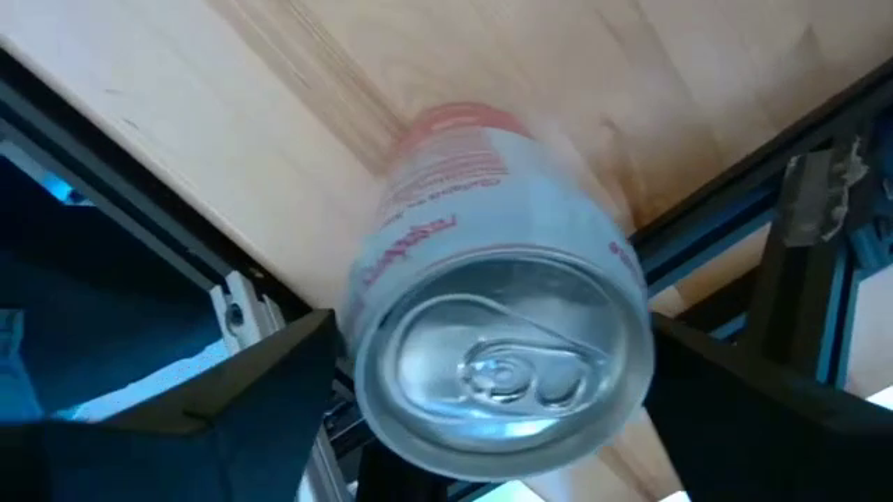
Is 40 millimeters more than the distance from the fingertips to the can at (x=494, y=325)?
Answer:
Yes
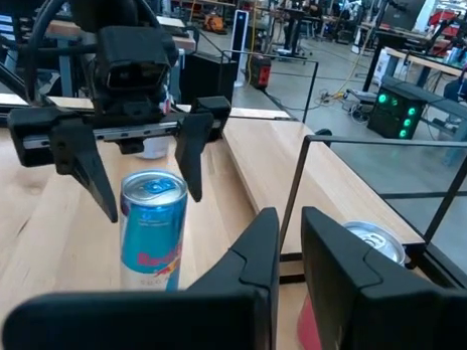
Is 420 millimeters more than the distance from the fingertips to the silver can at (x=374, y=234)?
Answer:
Yes
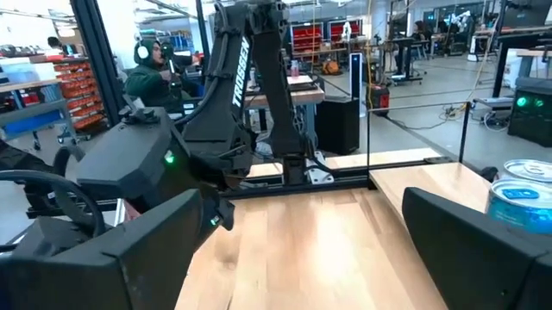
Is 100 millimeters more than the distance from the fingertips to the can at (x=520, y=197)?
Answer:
No
